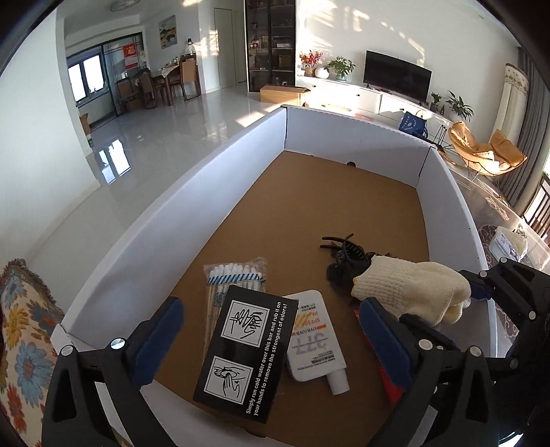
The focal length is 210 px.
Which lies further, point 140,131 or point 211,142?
point 140,131

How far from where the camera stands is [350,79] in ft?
7.06

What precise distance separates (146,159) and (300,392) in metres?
2.28

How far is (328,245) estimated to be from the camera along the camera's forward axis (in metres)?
0.26

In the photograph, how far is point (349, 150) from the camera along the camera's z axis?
374 millimetres

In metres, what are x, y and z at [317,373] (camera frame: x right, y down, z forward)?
(0.040, 0.113, 0.150)

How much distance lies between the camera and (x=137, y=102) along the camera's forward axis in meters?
3.26

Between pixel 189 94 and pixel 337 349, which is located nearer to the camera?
pixel 337 349

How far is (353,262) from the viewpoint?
0.21 meters

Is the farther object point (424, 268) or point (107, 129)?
point (107, 129)

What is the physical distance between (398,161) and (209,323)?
410 millimetres

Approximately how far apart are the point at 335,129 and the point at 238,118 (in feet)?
7.44

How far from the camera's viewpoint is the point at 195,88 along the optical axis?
3.29 m

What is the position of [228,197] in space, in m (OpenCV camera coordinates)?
(-0.055, -0.056, 0.280)

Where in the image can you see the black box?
[246,358]

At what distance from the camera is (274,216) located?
0.30m

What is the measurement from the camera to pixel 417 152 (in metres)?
0.30

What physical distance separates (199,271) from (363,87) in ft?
9.91

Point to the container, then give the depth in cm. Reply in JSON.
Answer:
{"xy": [193, 206], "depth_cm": 21.9}
